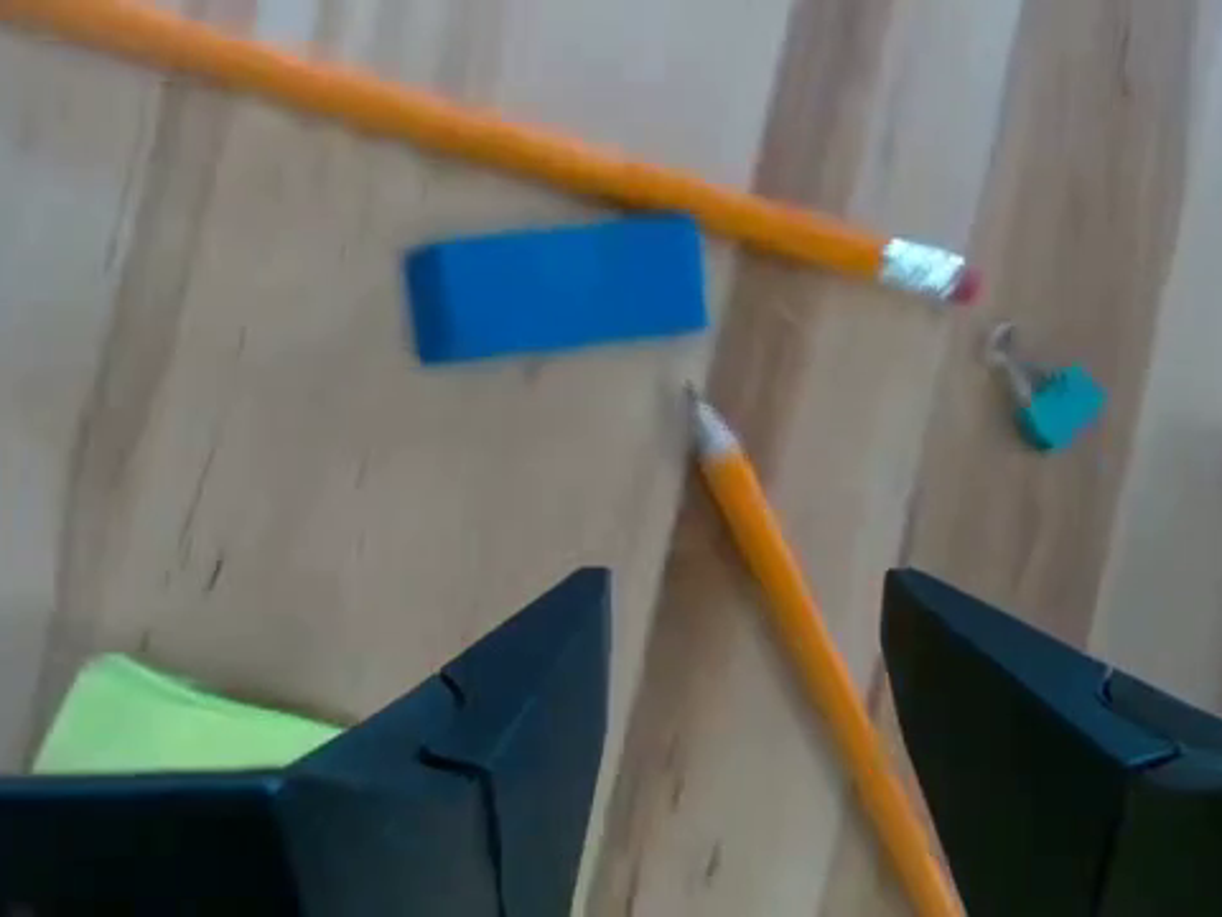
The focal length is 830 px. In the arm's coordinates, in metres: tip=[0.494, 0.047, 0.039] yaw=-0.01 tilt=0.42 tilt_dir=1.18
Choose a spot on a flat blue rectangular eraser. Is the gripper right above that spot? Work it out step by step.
Flat blue rectangular eraser: at (558, 286)
Where the gripper would land: (703, 567)
Offset right in the image ≈ -0.025 m
Offset up in the image ≈ 0.048 m
Image right, in the arm's axes = (cos(yaw), sin(yaw)) = (cos(-0.01), sin(-0.01)) = (1.000, -0.010)
Image up, in the arm's axes = (-sin(yaw), cos(yaw)) = (0.010, 1.000)
Move = offset right × image right + offset up × image up = -0.025 × (1.000, -0.010) + 0.048 × (0.010, 1.000) = (-0.025, 0.048) m
New position = tip + move = (0.494, 0.047) + (-0.025, 0.048) = (0.469, 0.095) m
Distance to move = √((-0.025)² + 0.048²) = 0.054 m
Lined up (within 0.02 m)? 0.054 ≥ 0.02, so no
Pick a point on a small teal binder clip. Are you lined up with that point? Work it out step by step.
Small teal binder clip: at (1055, 401)
Where the gripper would land: (703, 567)
Offset right in the image ≈ 0.069 m
Offset up in the image ≈ 0.031 m
Image right, in the arm's axes = (cos(yaw), sin(yaw)) = (cos(-0.01), sin(-0.01)) = (1.000, -0.010)
Image up, in the arm's axes = (-sin(yaw), cos(yaw)) = (0.010, 1.000)
Move = offset right × image right + offset up × image up = 0.069 × (1.000, -0.010) + 0.031 × (0.010, 1.000) = (0.069, 0.030) m
New position = tip + move = (0.494, 0.047) + (0.069, 0.030) = (0.563, 0.077) m
Distance to move = √(0.069² + 0.030²) = 0.075 m
Lined up (within 0.02 m)? 0.075 ≥ 0.02, so no
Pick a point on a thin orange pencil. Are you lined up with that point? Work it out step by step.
Thin orange pencil: at (805, 650)
Where the gripper would land: (703, 567)
Offset right in the image ≈ 0.019 m
Offset up in the image ≈ -0.015 m
Image right, in the arm's axes = (cos(yaw), sin(yaw)) = (cos(-0.01), sin(-0.01)) = (1.000, -0.010)
Image up, in the arm's axes = (-sin(yaw), cos(yaw)) = (0.010, 1.000)
Move = offset right × image right + offset up × image up = 0.019 × (1.000, -0.010) + (-0.015) × (0.010, 1.000) = (0.019, -0.015) m
New position = tip + move = (0.494, 0.047) + (0.019, -0.015) = (0.513, 0.032) m
Distance to move = √(0.019² + (-0.015)²) = 0.024 m
Lined up (within 0.02 m)? 0.024 ≥ 0.02, so no
